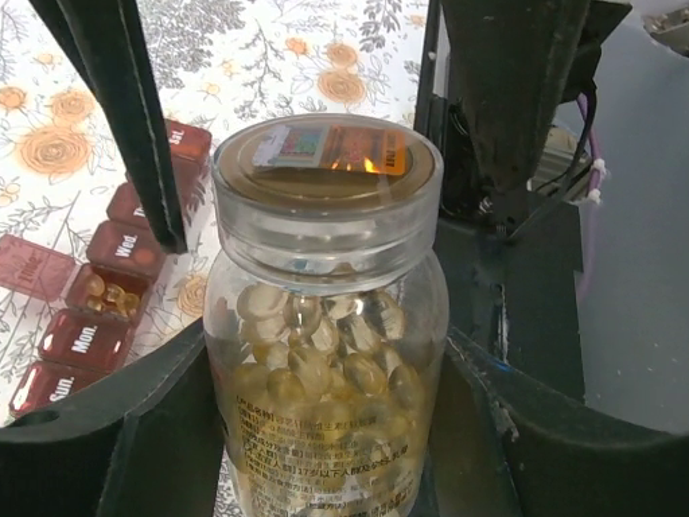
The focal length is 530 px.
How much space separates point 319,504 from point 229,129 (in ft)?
1.033

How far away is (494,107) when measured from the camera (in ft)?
0.347

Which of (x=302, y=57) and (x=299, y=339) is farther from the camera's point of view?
(x=302, y=57)

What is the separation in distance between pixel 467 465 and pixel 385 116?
363 mm

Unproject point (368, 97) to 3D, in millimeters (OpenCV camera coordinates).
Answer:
(19, -131, 431)

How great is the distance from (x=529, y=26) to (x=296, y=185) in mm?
50

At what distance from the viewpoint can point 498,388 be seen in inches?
3.51

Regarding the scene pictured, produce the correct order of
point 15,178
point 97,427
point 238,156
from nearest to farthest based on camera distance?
point 97,427 → point 238,156 → point 15,178

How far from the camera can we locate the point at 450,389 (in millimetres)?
107

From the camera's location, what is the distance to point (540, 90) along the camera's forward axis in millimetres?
95

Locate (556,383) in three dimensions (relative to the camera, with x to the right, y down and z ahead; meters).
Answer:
(0.133, 0.078, 0.332)

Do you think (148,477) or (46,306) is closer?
(148,477)

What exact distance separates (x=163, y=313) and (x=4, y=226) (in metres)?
0.108

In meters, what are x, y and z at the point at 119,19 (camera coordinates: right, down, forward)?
(-0.030, -0.032, 0.069)

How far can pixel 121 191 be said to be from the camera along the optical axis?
30.5 cm

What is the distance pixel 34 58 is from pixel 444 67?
333mm

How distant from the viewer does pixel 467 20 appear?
10.6 cm

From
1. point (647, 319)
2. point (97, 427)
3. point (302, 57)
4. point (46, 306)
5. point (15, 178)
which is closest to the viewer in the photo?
point (97, 427)

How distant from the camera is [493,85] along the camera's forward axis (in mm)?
104

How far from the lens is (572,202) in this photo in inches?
16.60

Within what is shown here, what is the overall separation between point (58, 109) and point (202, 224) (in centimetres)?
13.4

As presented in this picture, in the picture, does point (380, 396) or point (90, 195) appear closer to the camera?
point (380, 396)

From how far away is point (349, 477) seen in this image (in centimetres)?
10.6
